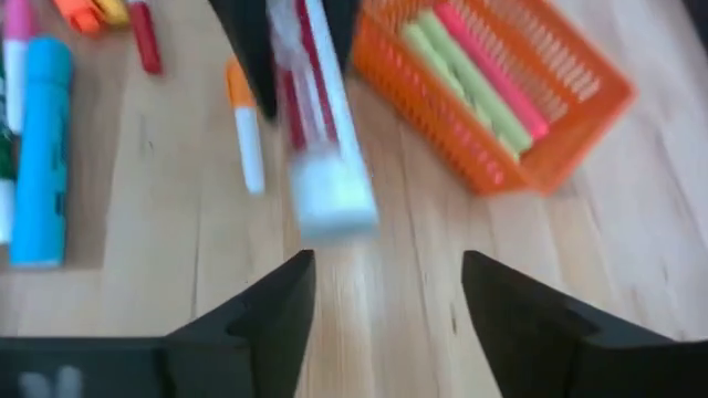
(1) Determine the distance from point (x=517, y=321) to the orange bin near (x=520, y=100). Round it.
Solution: About 20cm apart.
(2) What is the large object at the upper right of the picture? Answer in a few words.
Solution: An orange slotted plastic basket
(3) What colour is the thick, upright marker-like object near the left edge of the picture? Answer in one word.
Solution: Blue
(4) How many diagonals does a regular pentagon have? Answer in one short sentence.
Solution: A regular pentagon has five diagonals.
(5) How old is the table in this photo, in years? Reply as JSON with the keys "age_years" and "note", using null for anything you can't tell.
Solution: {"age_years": null, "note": "The table's age can't be told from the photo."}
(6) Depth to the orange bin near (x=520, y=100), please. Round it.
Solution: Maybe 24cm.
